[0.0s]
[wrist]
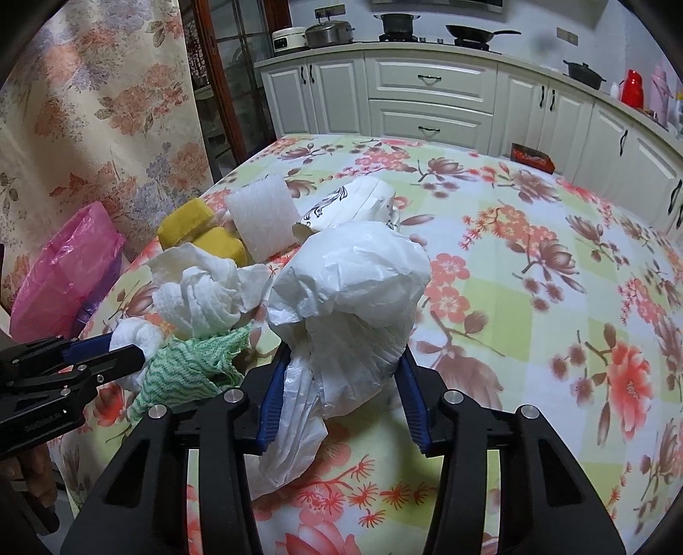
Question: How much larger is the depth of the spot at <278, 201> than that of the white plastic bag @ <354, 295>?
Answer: About 119 millimetres

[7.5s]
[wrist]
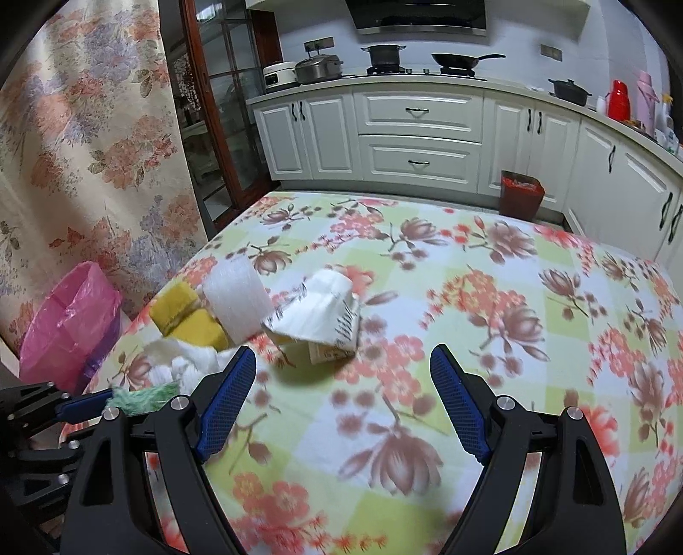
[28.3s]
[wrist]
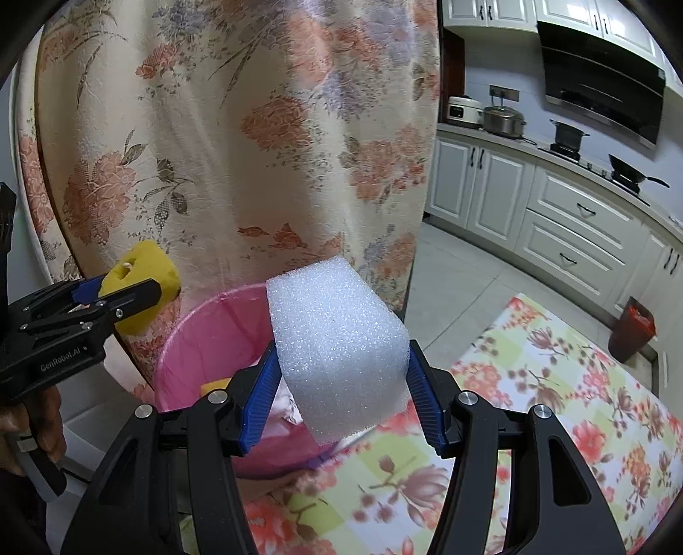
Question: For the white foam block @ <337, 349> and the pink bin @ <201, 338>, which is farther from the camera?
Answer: The pink bin

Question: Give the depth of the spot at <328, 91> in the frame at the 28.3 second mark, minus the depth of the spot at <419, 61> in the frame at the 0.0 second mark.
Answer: -702 millimetres

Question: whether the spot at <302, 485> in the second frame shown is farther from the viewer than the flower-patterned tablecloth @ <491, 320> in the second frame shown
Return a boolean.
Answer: False

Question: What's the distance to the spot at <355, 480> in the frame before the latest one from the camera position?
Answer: About 136 millimetres

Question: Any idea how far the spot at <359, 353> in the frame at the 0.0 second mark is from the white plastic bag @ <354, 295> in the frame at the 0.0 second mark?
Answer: About 28 millimetres

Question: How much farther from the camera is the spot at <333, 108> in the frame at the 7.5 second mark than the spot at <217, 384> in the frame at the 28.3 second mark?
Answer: 1020 millimetres

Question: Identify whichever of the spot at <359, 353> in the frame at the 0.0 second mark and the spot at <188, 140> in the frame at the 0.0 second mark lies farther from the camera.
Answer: The spot at <188, 140> in the frame at the 0.0 second mark

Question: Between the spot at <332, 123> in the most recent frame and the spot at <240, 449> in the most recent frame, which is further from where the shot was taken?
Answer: The spot at <332, 123> in the most recent frame

